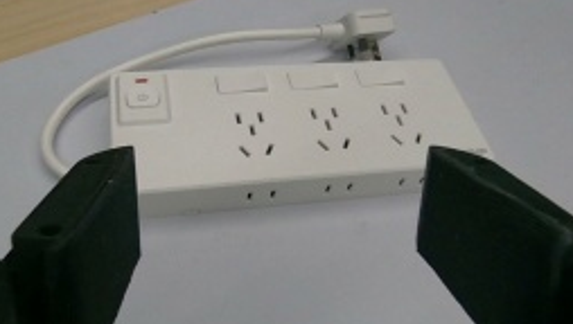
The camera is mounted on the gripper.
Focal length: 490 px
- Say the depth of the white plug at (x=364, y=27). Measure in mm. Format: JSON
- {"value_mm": 329}
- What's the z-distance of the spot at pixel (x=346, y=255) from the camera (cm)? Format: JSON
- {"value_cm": 25.9}
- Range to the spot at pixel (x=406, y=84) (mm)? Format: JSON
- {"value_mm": 311}
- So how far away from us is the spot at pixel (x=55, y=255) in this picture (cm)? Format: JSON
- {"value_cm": 6.7}
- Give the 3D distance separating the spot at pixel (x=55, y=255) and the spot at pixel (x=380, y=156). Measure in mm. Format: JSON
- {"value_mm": 224}
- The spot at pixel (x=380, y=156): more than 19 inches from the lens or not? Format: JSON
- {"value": false}
